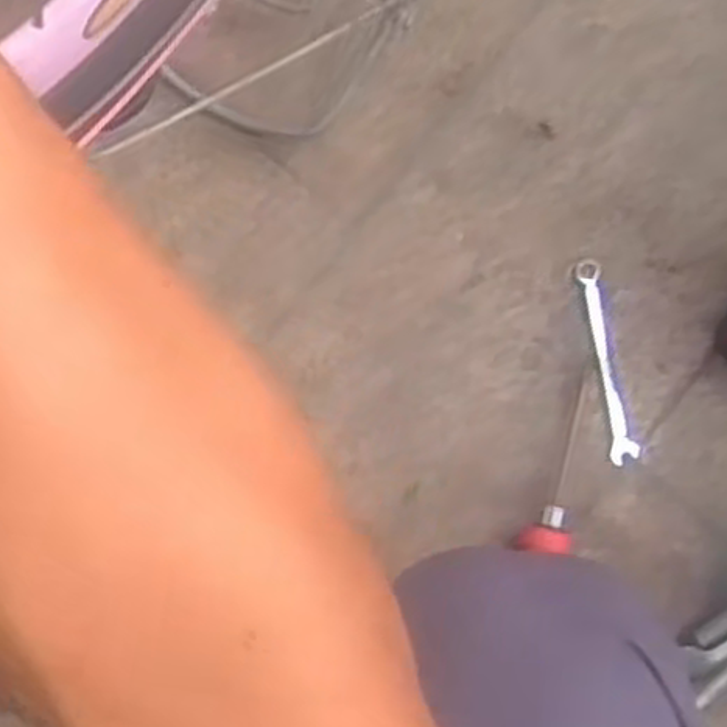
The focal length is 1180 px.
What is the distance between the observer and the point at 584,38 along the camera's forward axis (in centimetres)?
65.1

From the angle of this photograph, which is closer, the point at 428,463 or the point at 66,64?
the point at 66,64

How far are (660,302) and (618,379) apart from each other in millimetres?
49

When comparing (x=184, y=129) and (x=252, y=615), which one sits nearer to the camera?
(x=252, y=615)

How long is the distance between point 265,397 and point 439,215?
15.89 inches

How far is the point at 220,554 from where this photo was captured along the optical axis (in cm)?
24.0

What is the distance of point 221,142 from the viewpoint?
64.7 cm

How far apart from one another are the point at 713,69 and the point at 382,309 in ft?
0.74

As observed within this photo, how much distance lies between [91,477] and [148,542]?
17mm

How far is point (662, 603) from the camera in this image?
63.8cm

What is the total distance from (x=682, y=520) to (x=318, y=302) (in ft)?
0.76

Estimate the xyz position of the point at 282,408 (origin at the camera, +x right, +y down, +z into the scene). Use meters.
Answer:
(-0.018, 0.010, 0.261)

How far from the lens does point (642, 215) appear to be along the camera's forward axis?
646mm

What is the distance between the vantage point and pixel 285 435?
0.850 feet

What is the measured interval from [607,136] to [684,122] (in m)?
0.04

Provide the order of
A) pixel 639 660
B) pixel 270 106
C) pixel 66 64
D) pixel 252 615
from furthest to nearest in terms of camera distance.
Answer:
pixel 270 106 > pixel 66 64 > pixel 639 660 > pixel 252 615

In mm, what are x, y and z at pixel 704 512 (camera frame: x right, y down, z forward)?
(186, 81, 633)

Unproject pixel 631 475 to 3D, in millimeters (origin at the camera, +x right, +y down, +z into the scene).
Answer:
(147, 61, 640)

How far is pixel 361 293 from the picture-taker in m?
0.65

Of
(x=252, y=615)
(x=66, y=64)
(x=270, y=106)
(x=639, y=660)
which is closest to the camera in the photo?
(x=252, y=615)

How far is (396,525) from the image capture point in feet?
2.12

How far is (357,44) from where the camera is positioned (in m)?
0.62

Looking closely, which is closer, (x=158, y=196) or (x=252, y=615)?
(x=252, y=615)
